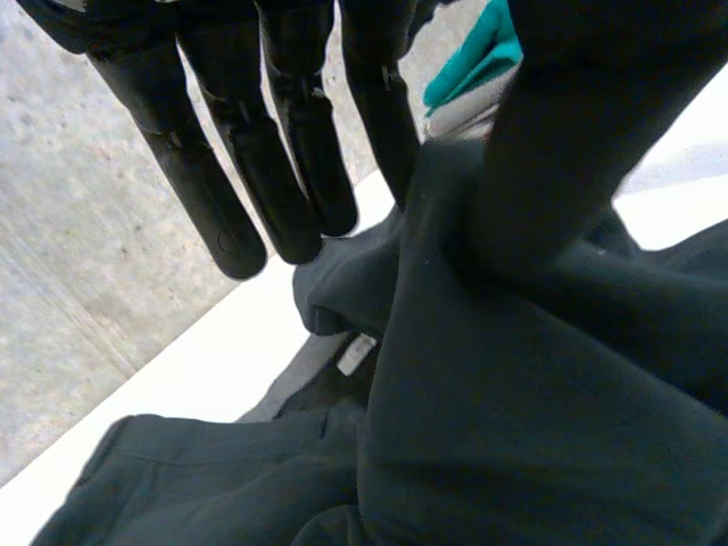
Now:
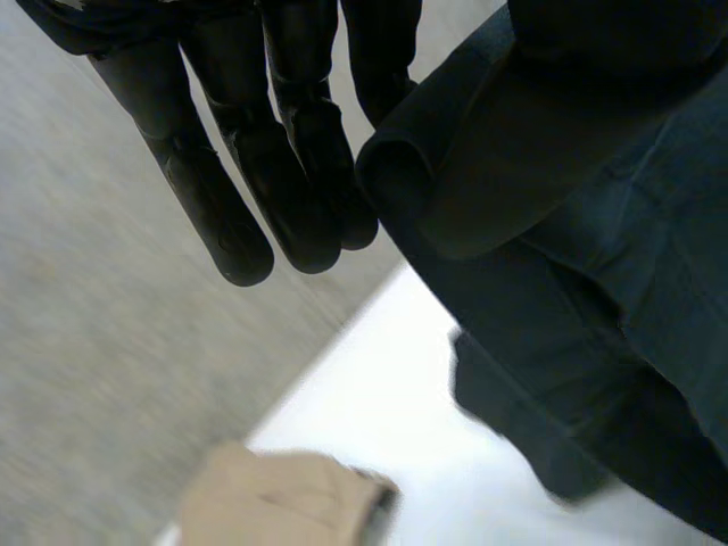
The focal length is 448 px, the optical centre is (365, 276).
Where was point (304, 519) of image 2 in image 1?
out of view
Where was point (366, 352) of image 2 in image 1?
[149, 400]
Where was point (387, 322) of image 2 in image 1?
[184, 364]
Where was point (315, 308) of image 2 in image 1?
[97, 344]
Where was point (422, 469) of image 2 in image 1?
out of view
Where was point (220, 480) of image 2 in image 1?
out of view
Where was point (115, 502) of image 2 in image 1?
out of view
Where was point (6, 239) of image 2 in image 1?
out of view
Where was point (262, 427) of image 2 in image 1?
out of view
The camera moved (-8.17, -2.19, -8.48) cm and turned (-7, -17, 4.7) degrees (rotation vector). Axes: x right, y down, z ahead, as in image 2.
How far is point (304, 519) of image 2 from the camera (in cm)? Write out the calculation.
In image 1: out of view, so can't triangulate
Depth by eye ≈ 42.9 cm
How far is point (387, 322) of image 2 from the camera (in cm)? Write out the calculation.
In image 1: (184, 364)
Lens distortion: small
Corrected for the turn = (184, 364) rotated by (7, 17, -4.7) degrees = (332, 312)
Parallax in x = 332 - 387 = -55 px
Pixels from centre = 332 - 365 = -33 px
Depth = (focal length × move right - pixels from centre × move ahead) / parallax = (448 × (-8.17) - (-33) × (-8.48)) / (-55) = (-3660.16 - 279.84) / (-55) = -3940 / (-55) = 71.6 cm
